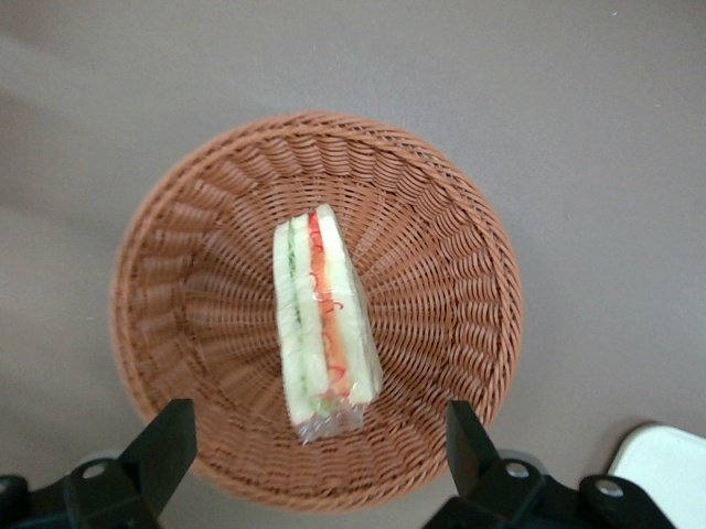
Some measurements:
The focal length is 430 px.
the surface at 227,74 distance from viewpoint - 32.8 cm
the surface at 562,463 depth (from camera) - 38.2 cm
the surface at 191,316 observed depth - 34.4 cm
